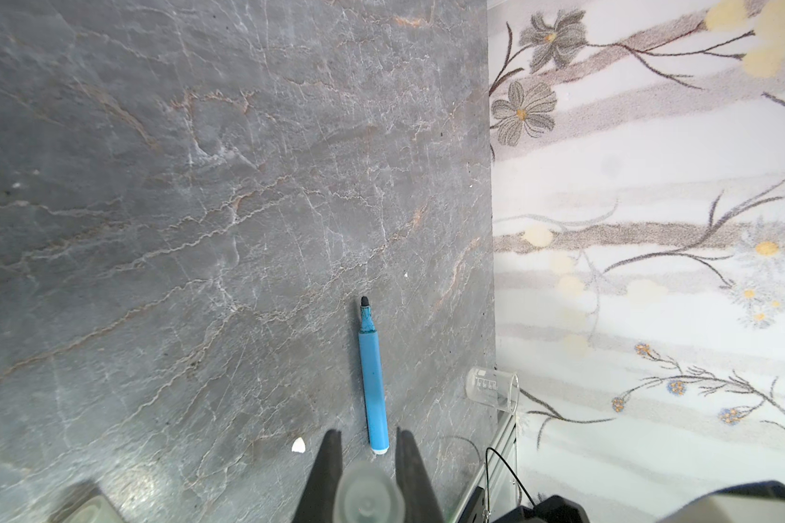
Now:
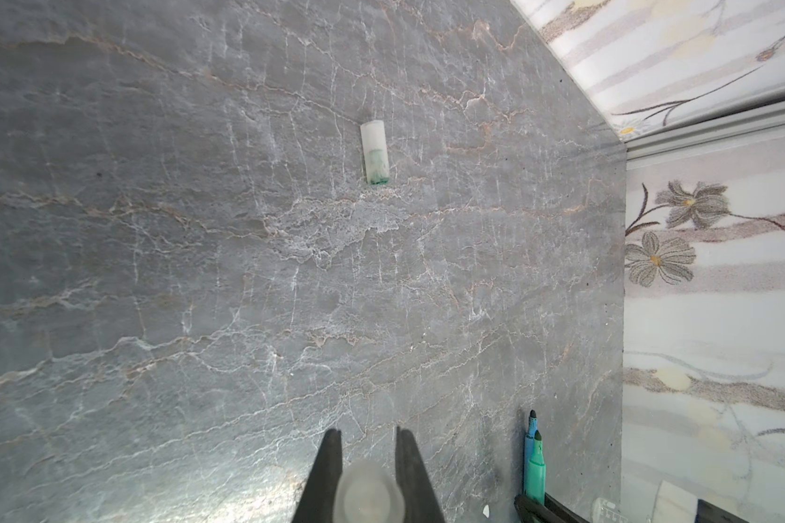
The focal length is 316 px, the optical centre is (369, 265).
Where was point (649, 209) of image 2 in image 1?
[514, 53]
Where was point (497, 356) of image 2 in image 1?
[282, 228]
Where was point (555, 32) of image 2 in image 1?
out of view
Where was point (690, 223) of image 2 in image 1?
[551, 63]
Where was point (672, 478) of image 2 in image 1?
[538, 330]
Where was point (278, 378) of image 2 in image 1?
out of view
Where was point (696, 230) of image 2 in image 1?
[557, 70]
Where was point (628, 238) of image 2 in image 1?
[495, 94]
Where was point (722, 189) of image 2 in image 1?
[580, 15]
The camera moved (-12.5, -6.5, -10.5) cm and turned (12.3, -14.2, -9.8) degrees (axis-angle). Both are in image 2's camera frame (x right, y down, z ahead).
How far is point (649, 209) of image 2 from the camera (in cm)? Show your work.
Same point in image 1: (514, 53)
Lens distortion: small, but non-square pixels can throw off triangulation
Depth by eye ~ 62.3 cm
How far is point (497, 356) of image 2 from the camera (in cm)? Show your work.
Same point in image 1: (282, 228)
Lens distortion: small
With the camera's turn undone = (282, 228) rotated by (-12.3, 14.2, 9.8) degrees = (364, 289)
Parallax in x = 364 - 497 = -133 px
Pixels from centre = 364 - 369 = -5 px
Depth = (focal length * move right - pixels from centre * move ahead) / parallax = (316 * (-12.5) - (-5) * (-10.5)) / (-133) = (-3950 - 52.5) / (-133) = -4002.5 / (-133) = 30.1 cm
